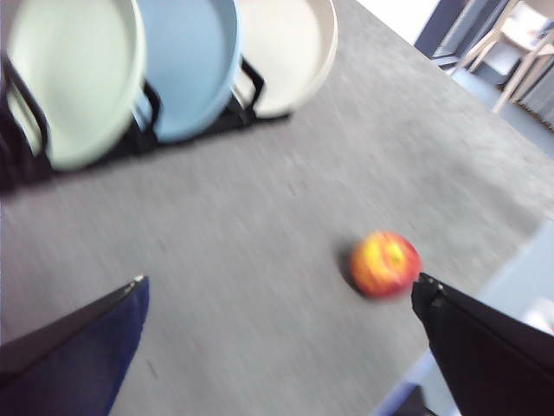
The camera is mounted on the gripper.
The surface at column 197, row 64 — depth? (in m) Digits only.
0.450
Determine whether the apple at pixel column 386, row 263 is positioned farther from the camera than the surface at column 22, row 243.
yes
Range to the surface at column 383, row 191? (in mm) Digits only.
598
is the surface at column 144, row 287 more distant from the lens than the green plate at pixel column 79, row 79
no
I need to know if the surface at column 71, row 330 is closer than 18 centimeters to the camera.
yes
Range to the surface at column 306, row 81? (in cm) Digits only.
54.6
